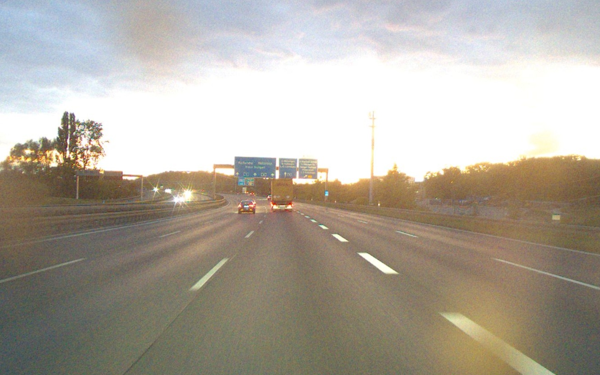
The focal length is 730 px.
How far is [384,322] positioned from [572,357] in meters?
2.47

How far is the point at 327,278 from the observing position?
14.0m

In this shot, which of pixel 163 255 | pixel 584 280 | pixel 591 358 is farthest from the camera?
pixel 163 255

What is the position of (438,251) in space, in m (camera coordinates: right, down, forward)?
(4.07, 1.79, 21.36)

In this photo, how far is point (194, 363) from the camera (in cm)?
671

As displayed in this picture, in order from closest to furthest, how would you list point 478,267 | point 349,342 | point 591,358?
1. point 591,358
2. point 349,342
3. point 478,267

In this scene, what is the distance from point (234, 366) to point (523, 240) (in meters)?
22.3

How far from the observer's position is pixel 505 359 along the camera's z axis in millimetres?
6945

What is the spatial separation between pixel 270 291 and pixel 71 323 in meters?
3.79

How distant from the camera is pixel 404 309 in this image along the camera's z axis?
395 inches

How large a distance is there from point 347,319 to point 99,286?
5476mm

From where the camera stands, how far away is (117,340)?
7841 mm

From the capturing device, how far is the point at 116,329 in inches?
333

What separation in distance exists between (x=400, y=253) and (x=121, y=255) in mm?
7747

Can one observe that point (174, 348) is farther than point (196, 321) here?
No

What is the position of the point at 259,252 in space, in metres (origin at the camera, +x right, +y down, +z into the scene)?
(-1.15, 1.77, 20.60)

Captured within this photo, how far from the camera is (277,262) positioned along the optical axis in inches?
677

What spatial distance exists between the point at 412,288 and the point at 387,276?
75.0 inches

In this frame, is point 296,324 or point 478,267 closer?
point 296,324

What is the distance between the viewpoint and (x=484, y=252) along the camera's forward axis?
69.0 feet

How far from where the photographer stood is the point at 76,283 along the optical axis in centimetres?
1306

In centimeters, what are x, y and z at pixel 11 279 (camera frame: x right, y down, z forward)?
(-550, 167, 1381)

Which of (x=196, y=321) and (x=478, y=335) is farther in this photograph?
(x=196, y=321)
